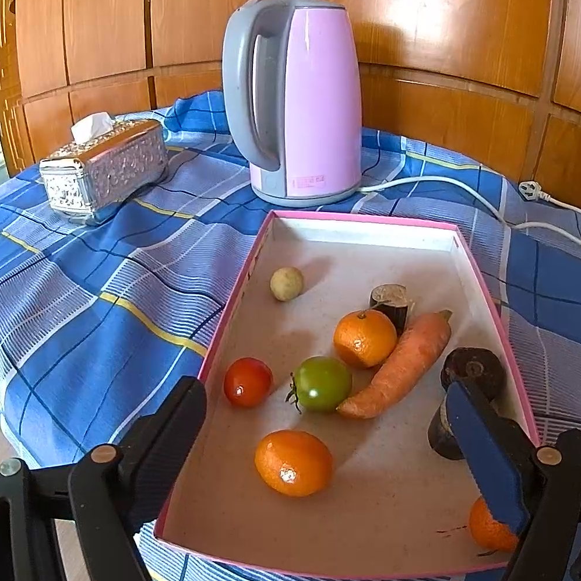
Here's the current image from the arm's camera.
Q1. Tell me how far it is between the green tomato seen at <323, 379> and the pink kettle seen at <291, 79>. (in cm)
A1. Straight line: 29.4 cm.

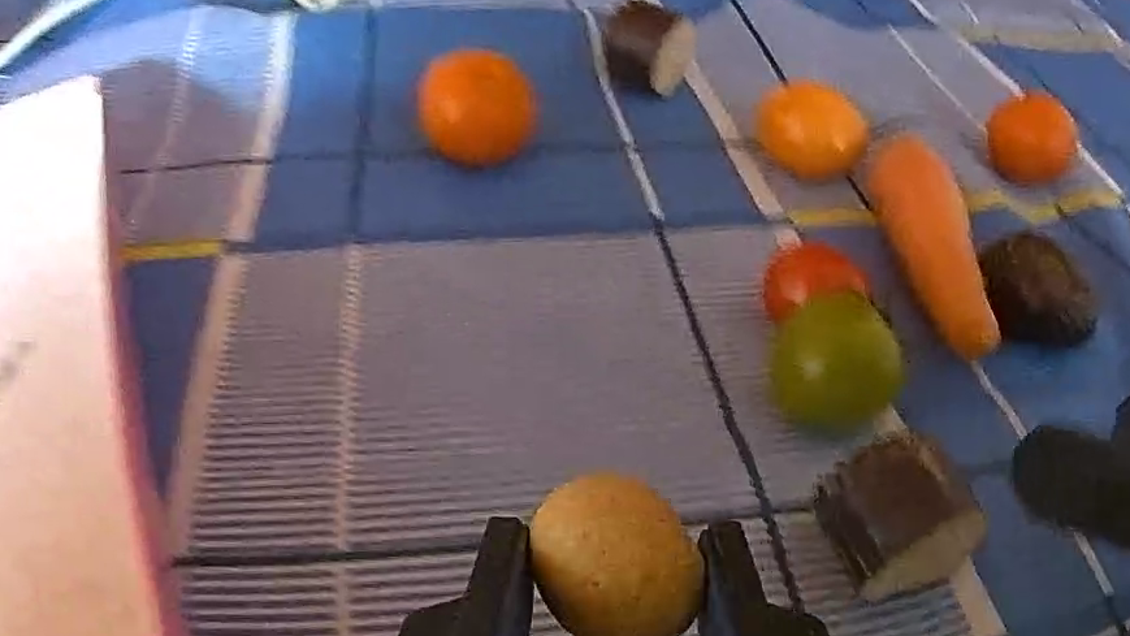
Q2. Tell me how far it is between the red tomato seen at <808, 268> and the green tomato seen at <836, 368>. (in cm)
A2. Straight line: 3.9 cm.

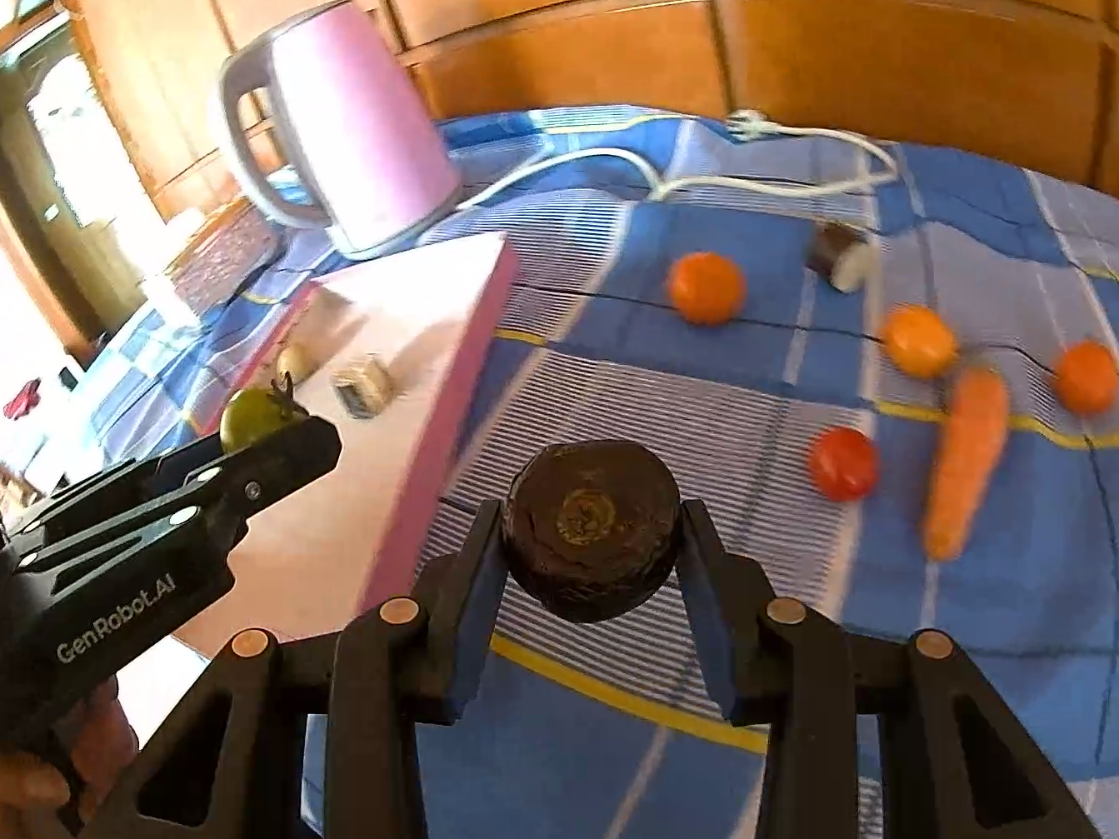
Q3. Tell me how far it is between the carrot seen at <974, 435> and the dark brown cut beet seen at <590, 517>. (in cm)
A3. Straight line: 16.8 cm.

